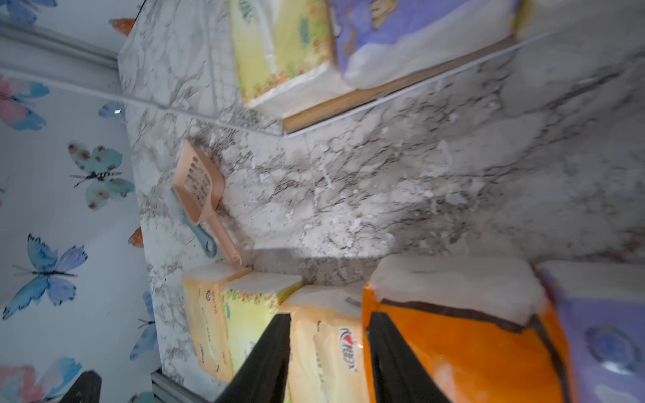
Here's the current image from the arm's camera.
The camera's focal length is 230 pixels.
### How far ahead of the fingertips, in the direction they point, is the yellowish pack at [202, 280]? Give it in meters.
Approx. 0.144 meters.

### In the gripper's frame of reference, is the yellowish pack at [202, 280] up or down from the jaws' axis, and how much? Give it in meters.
Down by 0.119 meters.

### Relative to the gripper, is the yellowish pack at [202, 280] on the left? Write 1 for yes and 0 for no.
1

